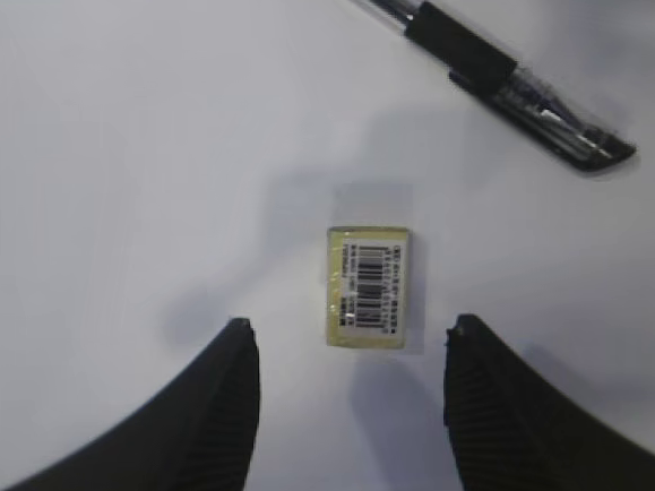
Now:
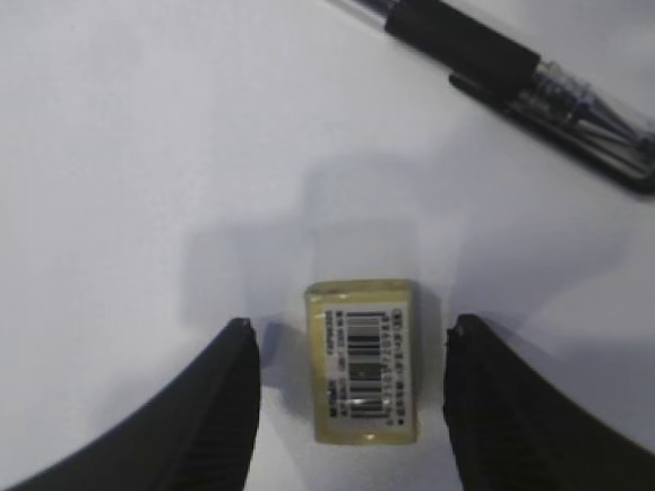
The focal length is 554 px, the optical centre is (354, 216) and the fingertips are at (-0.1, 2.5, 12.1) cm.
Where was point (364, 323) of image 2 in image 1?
[371, 255]
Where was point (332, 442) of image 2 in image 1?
[338, 345]
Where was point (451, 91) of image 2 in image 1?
[450, 84]
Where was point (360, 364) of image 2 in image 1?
[366, 286]
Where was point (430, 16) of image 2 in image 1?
[439, 26]
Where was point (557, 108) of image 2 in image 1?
[526, 102]
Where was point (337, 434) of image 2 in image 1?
[343, 339]
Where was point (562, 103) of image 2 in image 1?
[530, 99]
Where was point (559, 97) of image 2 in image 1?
[528, 94]
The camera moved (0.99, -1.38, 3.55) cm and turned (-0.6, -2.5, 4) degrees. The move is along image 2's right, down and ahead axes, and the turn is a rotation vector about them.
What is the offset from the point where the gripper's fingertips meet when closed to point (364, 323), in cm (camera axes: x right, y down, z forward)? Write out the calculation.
Same point in image 1: (371, 255)
Lens distortion: small
Without the rotation = (371, 255) rotated by (0.6, 2.5, -4) degrees = (398, 247)
Parallax in y = 247 - 323 = -76 px
Pixels from centre = 247 - 216 = 31 px
Depth = (focal length * move down - pixels from centre * move ahead) / parallax = (554 * (-1.38) - 31 * 3.55) / (-76) = (-764.52 - 110.05) / (-76) = -874.57 / (-76) = 11.5 cm
Right of the camera = (x - centre x) * depth / focal length = (364 - 354) * 11.5 / 554 = 0.2 cm
Down from the camera = (y - centre y) * depth / focal length = (323 - 216) * 11.5 / 554 = 2.2 cm
Offset = (right, down, depth) - fingertips = (0.2, 2.2, 11.5) - (-0.1, 2.5, 12.1) = (0.3, -0.3, -0.6) cm
Between the fingers? yes
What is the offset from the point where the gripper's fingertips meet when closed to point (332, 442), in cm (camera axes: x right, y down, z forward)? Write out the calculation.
Same point in image 1: (338, 345)
Lens distortion: small
Without the rotation = (338, 345) rotated by (0.6, 2.5, -4) degrees = (371, 339)
Parallax in y = 339 - 442 = -103 px
Pixels from centre = 339 - 216 = 123 px
Depth = (focal length * move down - pixels from centre * move ahead) / parallax = (554 * (-1.38) - 123 * 3.55) / (-103) = (-764.52 - 436.65) / (-103) = -1201.17 / (-103) = 11.7 cm
Right of the camera = (x - centre x) * depth / focal length = (332 - 354) * 11.7 / 554 = -0.5 cm
Down from the camera = (y - centre y) * depth / focal length = (442 - 216) * 11.7 / 554 = 4.8 cm
Offset = (right, down, depth) - fingertips = (-0.5, 4.8, 11.7) - (-0.1, 2.5, 12.1) = (-0.4, 2.3, -0.4) cm
Between the fingers? no
